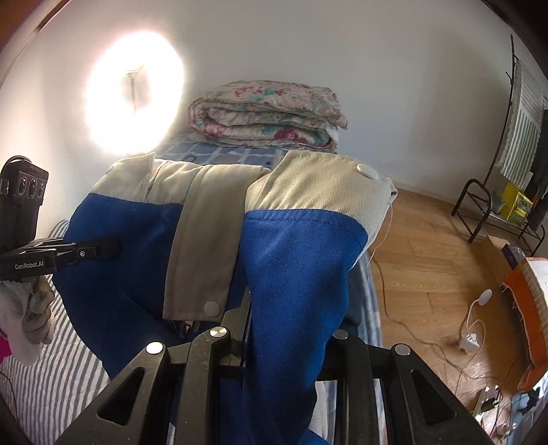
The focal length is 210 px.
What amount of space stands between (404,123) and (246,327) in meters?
1.79

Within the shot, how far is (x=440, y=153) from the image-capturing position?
132.4cm

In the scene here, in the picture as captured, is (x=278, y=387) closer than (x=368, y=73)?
Yes

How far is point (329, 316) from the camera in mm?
68

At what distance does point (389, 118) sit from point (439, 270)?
1.15 metres

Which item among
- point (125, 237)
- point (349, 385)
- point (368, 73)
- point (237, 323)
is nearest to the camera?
point (349, 385)

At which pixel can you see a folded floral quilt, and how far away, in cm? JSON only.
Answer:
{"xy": [267, 116], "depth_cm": 87.7}

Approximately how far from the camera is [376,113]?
1.26m

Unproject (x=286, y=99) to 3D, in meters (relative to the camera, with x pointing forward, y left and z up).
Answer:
(0.832, -0.050, 0.618)

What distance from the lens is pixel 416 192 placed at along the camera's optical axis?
1579 mm

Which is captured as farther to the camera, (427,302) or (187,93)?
(187,93)

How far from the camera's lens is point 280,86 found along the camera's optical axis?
2.695ft

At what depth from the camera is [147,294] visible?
5.71 inches

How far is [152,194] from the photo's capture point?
0.544 ft

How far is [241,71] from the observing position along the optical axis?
1.07 m

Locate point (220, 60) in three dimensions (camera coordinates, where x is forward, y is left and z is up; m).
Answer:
(1.012, 0.365, 1.140)

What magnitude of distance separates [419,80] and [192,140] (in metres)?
1.63

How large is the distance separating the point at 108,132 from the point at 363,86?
1523 mm
